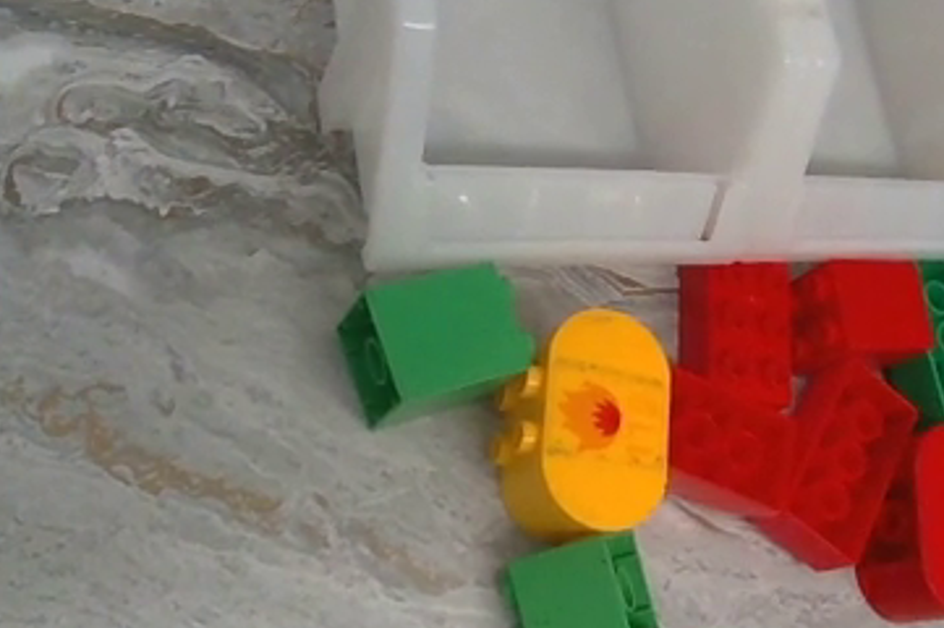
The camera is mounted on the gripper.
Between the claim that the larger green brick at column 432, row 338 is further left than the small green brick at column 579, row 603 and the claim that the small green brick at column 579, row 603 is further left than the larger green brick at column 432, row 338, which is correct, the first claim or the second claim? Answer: the first claim
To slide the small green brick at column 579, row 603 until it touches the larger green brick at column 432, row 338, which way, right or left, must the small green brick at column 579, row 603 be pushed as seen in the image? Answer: left
